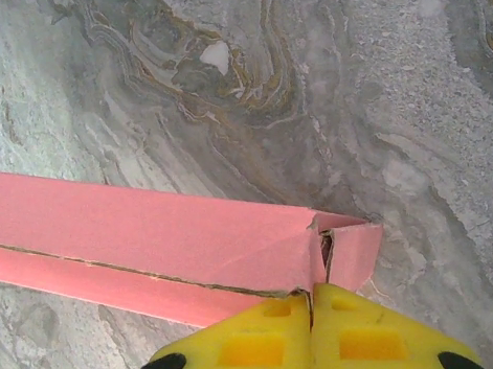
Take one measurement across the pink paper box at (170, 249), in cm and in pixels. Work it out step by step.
Real span ≈ 3.1 cm
Endpoints: (163, 317), (177, 194)
Span in pixels = √((177 - 163)² + (317 - 194)²) = 124 px
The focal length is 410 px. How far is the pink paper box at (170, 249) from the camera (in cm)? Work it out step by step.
Distance from the camera = focal length · real span / span in pixels = 410 · 3.1 / 124 = 10.2 cm
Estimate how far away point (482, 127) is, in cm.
20.8
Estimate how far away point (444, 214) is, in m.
0.21
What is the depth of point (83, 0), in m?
0.28
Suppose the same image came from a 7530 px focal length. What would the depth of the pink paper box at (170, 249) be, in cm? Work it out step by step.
Distance from the camera = focal length · real span / span in pixels = 7530 · 3.1 / 124 = 188.2 cm
